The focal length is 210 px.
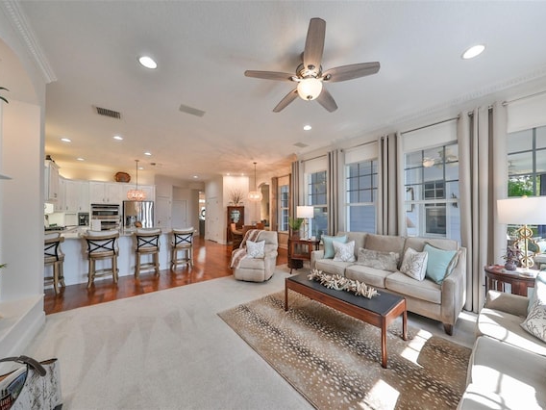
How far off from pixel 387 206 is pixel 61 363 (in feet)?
15.2

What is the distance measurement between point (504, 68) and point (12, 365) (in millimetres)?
5645

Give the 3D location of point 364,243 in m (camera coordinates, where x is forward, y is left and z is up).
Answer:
(3.89, -1.74, -0.71)

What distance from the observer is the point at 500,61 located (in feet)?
7.18

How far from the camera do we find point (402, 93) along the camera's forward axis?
9.47 feet

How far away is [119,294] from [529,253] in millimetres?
5831

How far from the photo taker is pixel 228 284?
3.98 metres

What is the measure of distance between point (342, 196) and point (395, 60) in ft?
9.44

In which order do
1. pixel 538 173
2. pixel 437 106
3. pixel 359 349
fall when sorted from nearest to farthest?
1. pixel 359 349
2. pixel 538 173
3. pixel 437 106

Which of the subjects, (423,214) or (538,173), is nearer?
(538,173)

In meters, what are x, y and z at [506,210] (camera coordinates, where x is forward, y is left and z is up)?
(2.22, -2.57, -0.06)

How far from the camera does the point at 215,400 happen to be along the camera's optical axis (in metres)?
1.57

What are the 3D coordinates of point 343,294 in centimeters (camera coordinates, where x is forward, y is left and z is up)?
(234, -80, -100)

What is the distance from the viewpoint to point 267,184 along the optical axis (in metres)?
8.26

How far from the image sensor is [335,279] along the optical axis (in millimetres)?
2622

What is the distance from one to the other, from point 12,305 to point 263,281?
123 inches

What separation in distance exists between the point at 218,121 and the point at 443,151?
3835 millimetres

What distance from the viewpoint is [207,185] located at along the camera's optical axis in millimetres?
10069

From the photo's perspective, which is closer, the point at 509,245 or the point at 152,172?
the point at 509,245

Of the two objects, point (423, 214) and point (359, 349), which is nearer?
point (359, 349)

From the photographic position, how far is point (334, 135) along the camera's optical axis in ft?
14.7

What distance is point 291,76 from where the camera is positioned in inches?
79.1

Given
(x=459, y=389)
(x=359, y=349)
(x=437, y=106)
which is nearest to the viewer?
(x=459, y=389)
